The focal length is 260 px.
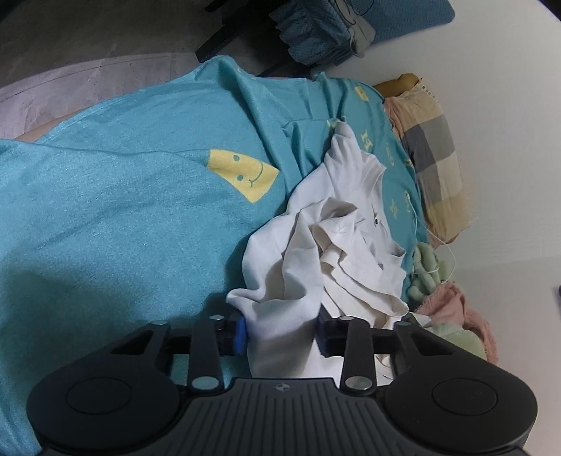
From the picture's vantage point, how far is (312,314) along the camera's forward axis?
0.436 feet

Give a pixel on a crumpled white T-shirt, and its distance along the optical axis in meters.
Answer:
[333,245], 0.214 meters

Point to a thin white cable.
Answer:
(450, 249)

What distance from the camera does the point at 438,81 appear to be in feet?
2.90

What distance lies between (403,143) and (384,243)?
566 mm

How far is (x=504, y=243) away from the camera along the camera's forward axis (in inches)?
42.63

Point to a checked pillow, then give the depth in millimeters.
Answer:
(431, 158), 878 millimeters

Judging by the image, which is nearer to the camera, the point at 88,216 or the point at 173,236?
the point at 88,216

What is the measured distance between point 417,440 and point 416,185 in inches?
39.94

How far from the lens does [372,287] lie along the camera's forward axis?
0.882ft

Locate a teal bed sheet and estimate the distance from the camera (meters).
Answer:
(122, 210), 0.132 meters

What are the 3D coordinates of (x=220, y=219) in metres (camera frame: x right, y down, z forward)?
(-0.045, -0.018, 0.185)

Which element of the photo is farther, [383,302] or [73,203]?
[383,302]

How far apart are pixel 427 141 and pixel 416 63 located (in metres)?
0.45

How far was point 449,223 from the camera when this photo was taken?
1020 mm

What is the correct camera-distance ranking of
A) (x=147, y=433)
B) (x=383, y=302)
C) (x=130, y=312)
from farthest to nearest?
(x=383, y=302) → (x=130, y=312) → (x=147, y=433)

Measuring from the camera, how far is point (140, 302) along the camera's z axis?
13.3 centimetres

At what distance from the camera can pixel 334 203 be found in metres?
0.23

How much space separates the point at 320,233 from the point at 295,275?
0.07m

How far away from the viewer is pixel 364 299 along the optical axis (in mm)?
267

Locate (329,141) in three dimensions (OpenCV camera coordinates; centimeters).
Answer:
(6.8, -15.3, 36.1)
